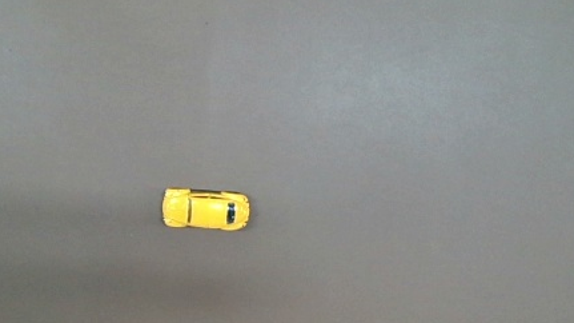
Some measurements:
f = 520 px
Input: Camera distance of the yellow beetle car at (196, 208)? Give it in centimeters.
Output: 60.6
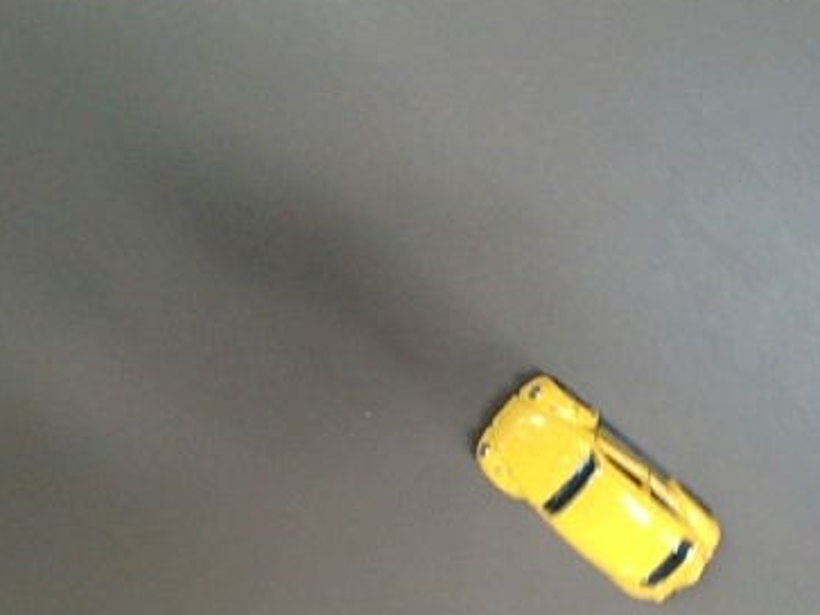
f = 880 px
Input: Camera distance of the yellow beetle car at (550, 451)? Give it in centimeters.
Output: 31.9
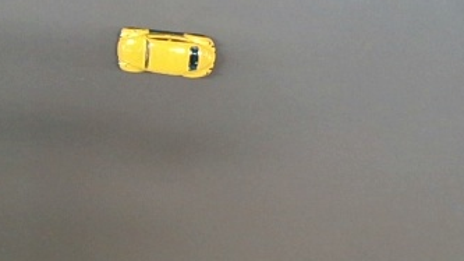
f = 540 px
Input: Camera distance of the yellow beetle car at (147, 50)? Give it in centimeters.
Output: 55.7
